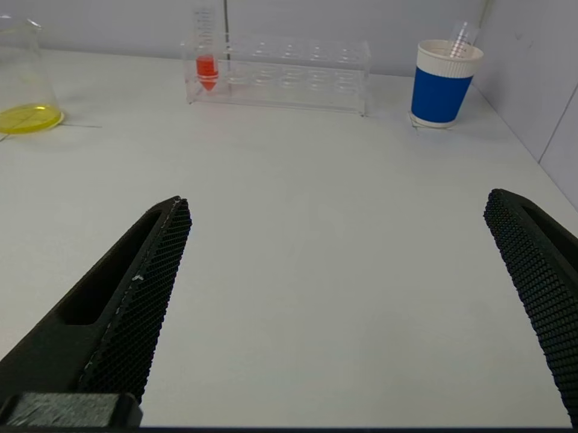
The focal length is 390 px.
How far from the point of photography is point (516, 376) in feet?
0.75

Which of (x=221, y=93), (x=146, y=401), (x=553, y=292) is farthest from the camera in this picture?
(x=221, y=93)

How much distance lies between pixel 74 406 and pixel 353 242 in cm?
27.0

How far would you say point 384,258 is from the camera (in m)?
0.31

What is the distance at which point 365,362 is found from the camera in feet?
0.77

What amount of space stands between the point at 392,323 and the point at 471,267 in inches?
3.63

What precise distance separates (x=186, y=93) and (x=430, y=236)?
36.9 centimetres

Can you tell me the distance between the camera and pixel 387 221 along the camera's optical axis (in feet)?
1.13

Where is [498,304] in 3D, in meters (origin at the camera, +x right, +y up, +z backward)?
(0.150, -0.063, -0.272)

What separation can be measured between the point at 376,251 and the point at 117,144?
0.30 meters

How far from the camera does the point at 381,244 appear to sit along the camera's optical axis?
0.32 meters

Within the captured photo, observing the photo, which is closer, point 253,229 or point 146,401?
point 146,401

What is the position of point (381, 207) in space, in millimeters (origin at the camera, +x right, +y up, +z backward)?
(86, 8, -358)

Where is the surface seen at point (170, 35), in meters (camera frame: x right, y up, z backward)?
(-0.195, 0.301, -0.661)

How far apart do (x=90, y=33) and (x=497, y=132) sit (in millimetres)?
658

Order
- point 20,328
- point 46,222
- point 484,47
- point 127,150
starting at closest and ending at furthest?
point 20,328, point 46,222, point 127,150, point 484,47

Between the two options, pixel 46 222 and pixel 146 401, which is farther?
pixel 46 222

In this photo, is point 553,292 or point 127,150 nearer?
point 553,292

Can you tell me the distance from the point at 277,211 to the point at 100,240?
0.14 m

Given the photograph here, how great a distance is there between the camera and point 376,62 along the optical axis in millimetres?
662

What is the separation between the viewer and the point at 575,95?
1.262 feet

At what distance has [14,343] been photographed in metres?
0.24

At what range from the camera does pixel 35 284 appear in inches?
10.89
